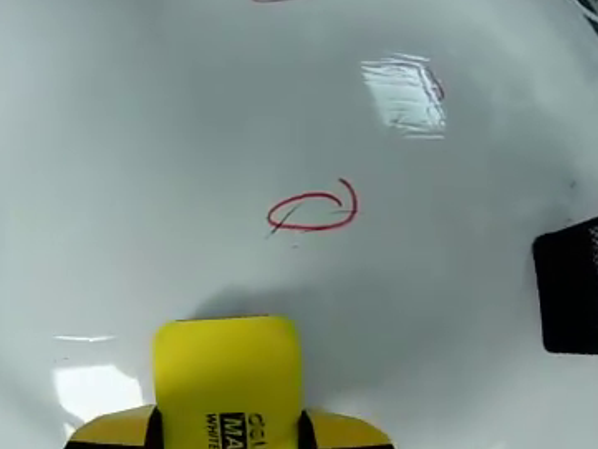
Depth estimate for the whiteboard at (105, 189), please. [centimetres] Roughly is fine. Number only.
15
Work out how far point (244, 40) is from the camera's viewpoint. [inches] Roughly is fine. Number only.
7
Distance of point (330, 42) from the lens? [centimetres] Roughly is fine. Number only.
19
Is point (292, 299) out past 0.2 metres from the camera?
nope
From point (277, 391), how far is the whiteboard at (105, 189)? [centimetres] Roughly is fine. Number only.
12
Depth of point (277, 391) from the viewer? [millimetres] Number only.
98
